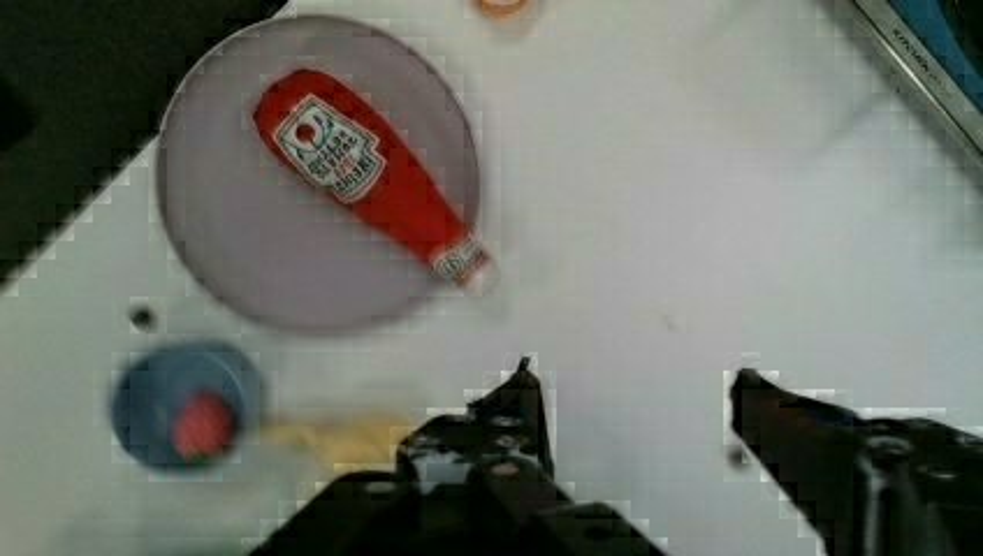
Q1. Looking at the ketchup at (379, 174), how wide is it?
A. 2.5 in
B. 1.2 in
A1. A

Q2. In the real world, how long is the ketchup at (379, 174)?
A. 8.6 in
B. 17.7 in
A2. A

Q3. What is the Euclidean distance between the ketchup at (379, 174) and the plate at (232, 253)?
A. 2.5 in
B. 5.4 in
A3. B

